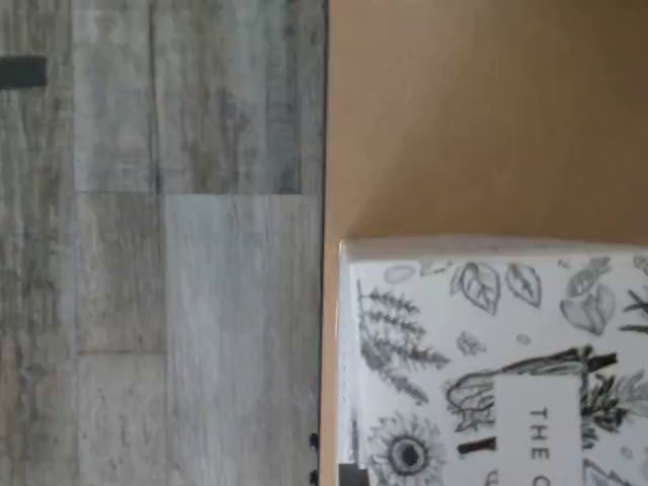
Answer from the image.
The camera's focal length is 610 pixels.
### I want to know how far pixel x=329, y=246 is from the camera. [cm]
about 29.5cm

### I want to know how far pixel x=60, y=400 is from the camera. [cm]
about 37.3cm

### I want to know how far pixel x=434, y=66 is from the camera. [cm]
about 28.9cm

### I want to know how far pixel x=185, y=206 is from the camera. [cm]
about 36.8cm

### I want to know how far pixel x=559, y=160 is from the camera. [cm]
about 28.9cm

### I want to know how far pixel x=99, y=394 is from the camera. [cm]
about 37.3cm

